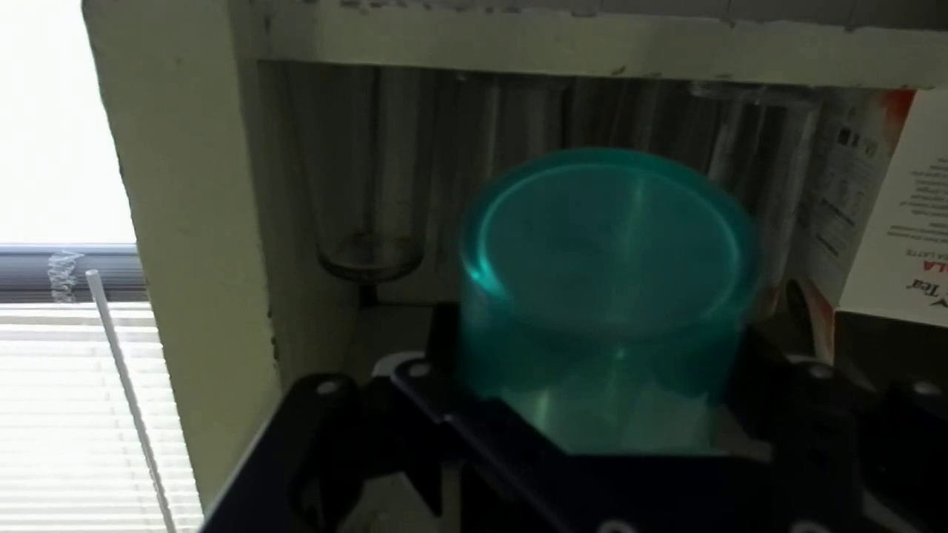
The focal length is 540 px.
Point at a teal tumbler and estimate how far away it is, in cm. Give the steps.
Pixel: (571, 328)
Edge pixels: (460, 297), (749, 305)
Size in the image = sqrt((749 - 460)^2 + (305 - 297)^2) = 289 px
True size ≈ 6.9 cm
Depth = focal length * true size / size in the image = 540 * 6.9 / 289 = 12.9 cm
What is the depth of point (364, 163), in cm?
33.5
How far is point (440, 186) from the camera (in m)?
0.370
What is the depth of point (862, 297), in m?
0.298
